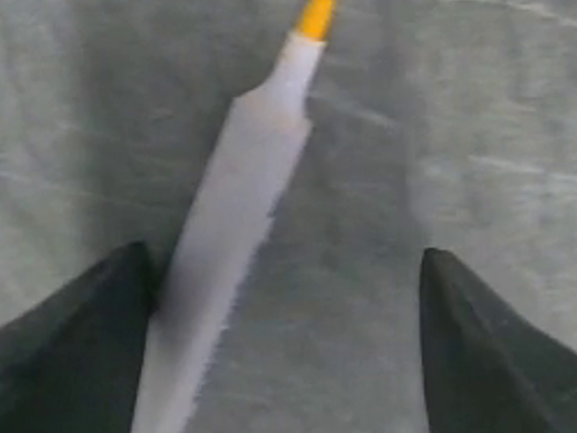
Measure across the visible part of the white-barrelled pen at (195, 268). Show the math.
True span ≈ 1.3 cm
Edge pixels: (171, 258), (240, 286)
Span in pixels = √((240 − 171)² + (286 − 258)²) = 74 px
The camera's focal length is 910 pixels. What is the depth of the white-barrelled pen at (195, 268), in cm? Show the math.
Depth = focal length × true span / span in pixels = 910 × 1.3 / 74 = 16.0 cm
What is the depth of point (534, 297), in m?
0.163
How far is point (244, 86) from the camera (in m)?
0.143
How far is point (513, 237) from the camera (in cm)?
15.8
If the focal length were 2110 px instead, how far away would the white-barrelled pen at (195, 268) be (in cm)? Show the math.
Depth = focal length × true span / span in pixels = 2110 × 1.3 / 74 = 37.1 cm
